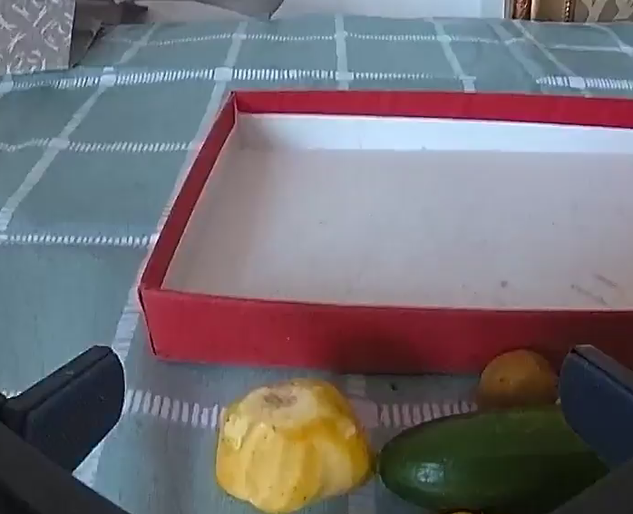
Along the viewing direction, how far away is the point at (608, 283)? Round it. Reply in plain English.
As far as I can tell, the point at (608, 283) is 28 cm from the camera.
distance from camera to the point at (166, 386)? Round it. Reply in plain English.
As far as I can tell, the point at (166, 386) is 24 cm from the camera.
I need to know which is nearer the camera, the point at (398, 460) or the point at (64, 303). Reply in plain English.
Between the point at (64, 303) and the point at (398, 460), the nearer to the camera turns out to be the point at (398, 460).
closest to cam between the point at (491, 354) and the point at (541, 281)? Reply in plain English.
Of the point at (491, 354) and the point at (541, 281), the camera is closer to the point at (491, 354).
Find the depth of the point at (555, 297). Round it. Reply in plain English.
The scene depth at the point at (555, 297) is 27 cm.
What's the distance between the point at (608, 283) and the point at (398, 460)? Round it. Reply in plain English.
As the crow flies, the point at (608, 283) to the point at (398, 460) is 15 cm.
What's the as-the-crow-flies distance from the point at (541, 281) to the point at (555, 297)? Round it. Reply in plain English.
A string stretched from the point at (541, 281) to the point at (555, 297) would measure 1 cm.
